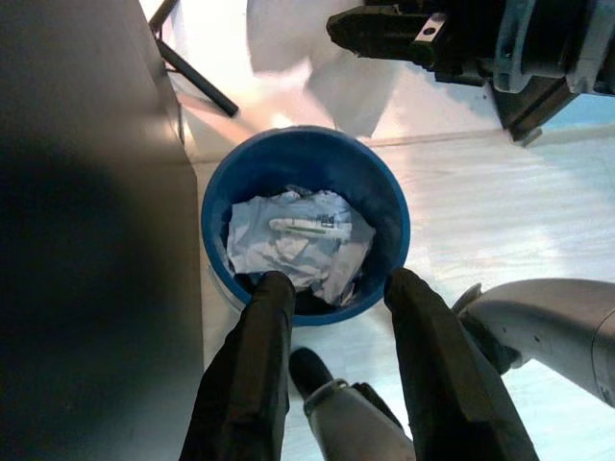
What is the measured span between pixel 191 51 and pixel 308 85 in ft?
0.89

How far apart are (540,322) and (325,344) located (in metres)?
0.46

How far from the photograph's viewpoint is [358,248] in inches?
25.62

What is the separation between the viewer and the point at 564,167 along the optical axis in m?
0.89

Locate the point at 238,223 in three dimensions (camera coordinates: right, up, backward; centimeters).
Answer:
(-11.8, 1.1, -61.6)

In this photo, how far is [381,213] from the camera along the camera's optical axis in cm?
62.0

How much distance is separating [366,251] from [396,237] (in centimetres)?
8.3

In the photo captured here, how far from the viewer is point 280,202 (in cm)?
66.8

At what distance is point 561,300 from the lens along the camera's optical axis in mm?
317

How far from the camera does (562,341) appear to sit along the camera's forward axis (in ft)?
0.99

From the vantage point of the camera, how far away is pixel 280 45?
0.90 metres

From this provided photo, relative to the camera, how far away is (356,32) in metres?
0.24

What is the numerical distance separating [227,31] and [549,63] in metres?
0.86

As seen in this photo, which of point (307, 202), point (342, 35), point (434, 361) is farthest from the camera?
point (307, 202)

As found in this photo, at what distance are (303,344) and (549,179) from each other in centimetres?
66.0

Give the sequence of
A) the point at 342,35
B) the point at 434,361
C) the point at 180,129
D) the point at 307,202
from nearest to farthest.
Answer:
the point at 434,361, the point at 342,35, the point at 307,202, the point at 180,129

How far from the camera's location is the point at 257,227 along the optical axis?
2.074ft

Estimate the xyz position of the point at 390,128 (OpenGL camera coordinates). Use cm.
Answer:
(17.2, 22.7, -86.8)

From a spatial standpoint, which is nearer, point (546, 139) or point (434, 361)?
point (434, 361)

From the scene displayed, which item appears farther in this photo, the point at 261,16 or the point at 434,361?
the point at 261,16

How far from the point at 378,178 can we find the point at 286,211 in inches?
6.52

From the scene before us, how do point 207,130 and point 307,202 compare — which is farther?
point 207,130

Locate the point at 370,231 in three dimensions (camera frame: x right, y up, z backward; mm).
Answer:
(96, -3, -656)
